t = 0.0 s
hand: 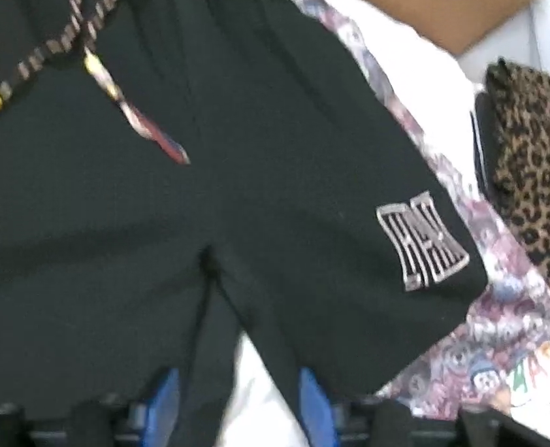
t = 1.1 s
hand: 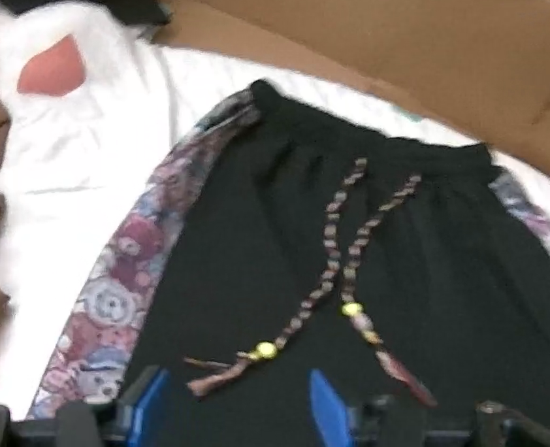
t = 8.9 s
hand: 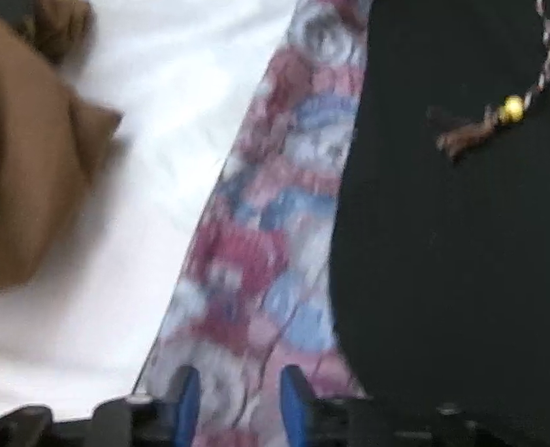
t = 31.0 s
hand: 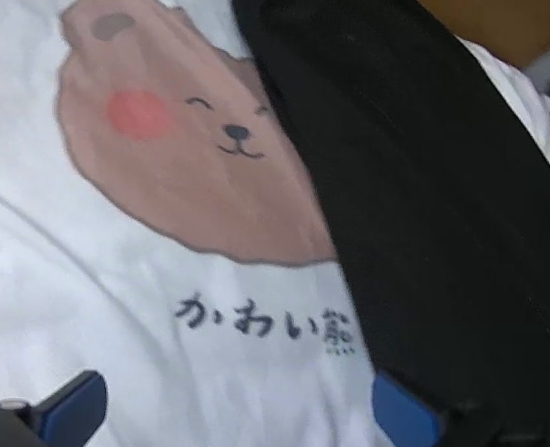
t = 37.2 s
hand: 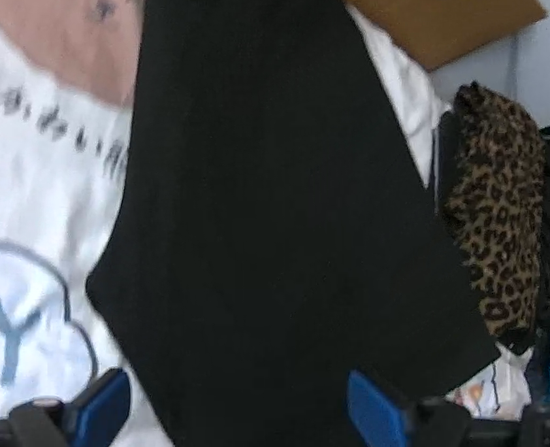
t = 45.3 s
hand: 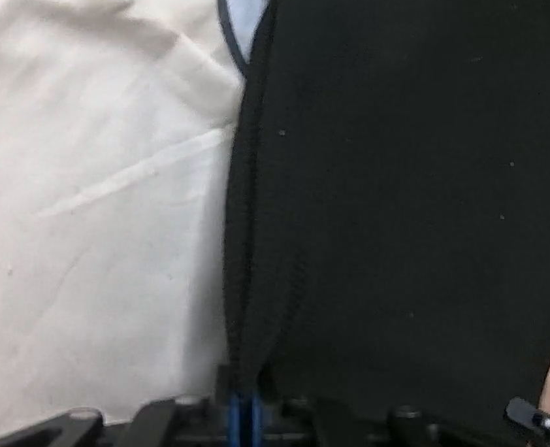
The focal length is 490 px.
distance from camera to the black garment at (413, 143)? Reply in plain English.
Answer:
The picture puts the black garment at (413, 143) at a depth of 20.7 centimeters.
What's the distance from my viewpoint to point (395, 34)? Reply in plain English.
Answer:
Point (395, 34) appears at a camera distance of 19.6 centimeters.
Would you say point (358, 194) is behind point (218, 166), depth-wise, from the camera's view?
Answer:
yes
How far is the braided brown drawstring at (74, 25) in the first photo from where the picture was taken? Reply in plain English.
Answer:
The camera is separated from the braided brown drawstring at (74, 25) in the first photo by 30.7 centimeters.
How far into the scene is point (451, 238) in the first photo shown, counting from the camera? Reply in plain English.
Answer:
The camera's distance to point (451, 238) in the first photo shown comes out to 40.6 centimeters.
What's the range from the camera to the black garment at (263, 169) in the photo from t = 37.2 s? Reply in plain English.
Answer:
The estimated depth of the black garment at (263, 169) in the photo from t = 37.2 s from the camera is 32.6 centimeters.
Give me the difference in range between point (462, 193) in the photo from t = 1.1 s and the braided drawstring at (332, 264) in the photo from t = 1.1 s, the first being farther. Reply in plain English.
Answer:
Point (462, 193) in the photo from t = 1.1 s is farther from the camera than the braided drawstring at (332, 264) in the photo from t = 1.1 s by 6.9 centimeters.
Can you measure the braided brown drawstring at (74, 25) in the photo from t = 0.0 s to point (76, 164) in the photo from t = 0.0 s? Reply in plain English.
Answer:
Point (76, 164) in the photo from t = 0.0 s lies at a distance from the braided brown drawstring at (74, 25) in the photo from t = 0.0 s of about 11.8 centimeters.
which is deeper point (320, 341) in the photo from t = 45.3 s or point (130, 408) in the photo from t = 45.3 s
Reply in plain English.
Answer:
Of point (320, 341) in the photo from t = 45.3 s and point (130, 408) in the photo from t = 45.3 s, the one sitting further away is point (320, 341) in the photo from t = 45.3 s.
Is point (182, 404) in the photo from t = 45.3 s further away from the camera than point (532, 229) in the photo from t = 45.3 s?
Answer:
no
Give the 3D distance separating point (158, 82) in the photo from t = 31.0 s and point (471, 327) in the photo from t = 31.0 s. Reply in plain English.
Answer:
The direct distance between point (158, 82) in the photo from t = 31.0 s and point (471, 327) in the photo from t = 31.0 s works out to 23.0 centimeters.
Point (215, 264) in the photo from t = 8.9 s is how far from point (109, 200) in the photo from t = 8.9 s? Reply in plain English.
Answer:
Point (215, 264) in the photo from t = 8.9 s lies at a distance from point (109, 200) in the photo from t = 8.9 s of about 6.4 centimeters.
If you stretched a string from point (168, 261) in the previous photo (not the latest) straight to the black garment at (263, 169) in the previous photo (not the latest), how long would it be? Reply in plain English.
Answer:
Straight-line distance, point (168, 261) in the previous photo (not the latest) to the black garment at (263, 169) in the previous photo (not the latest): 10.0 centimeters.
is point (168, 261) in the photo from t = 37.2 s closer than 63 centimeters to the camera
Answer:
yes
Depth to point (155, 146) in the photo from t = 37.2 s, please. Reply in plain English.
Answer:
Point (155, 146) in the photo from t = 37.2 s appears at a camera distance of 27.5 centimeters.
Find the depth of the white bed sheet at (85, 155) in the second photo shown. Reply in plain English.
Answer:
The camera is separated from the white bed sheet at (85, 155) in the second photo shown by 39.5 centimeters.
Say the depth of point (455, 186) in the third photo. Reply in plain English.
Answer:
In camera coordinates, point (455, 186) in the third photo has a depth of 22.9 centimeters.
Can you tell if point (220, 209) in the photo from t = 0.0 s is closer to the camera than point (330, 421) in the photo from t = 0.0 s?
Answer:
no
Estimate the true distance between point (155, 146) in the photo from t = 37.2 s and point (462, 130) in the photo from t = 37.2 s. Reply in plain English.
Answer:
Measured in 3D, the distance from point (155, 146) in the photo from t = 37.2 s to point (462, 130) in the photo from t = 37.2 s is 39.6 centimeters.
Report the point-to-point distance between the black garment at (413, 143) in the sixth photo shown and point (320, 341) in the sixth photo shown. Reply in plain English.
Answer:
A string stretched from the black garment at (413, 143) in the sixth photo shown to point (320, 341) in the sixth photo shown would measure 9.7 centimeters.
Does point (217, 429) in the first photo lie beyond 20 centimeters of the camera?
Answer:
yes
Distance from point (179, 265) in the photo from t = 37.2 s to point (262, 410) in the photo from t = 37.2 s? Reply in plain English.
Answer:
As the crow flies, point (262, 410) in the photo from t = 37.2 s to point (179, 265) in the photo from t = 37.2 s is 10.4 centimeters.
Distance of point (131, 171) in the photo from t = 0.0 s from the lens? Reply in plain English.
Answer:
Along the camera's viewing axis, point (131, 171) in the photo from t = 0.0 s is 28.7 centimeters out.
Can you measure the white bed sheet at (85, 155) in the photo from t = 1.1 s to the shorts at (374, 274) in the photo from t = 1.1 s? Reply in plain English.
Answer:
distance from the white bed sheet at (85, 155) in the photo from t = 1.1 s to the shorts at (374, 274) in the photo from t = 1.1 s is roughly 27.0 centimeters
